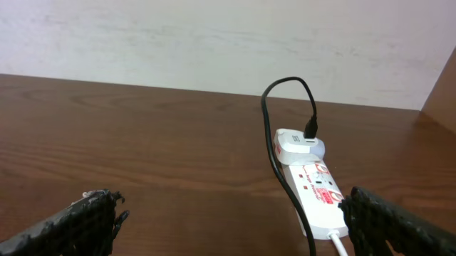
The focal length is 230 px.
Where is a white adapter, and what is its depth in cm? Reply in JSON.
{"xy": [300, 151], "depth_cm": 33.9}
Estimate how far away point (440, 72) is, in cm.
59.9
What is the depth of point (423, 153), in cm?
46.8
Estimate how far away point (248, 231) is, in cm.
27.1
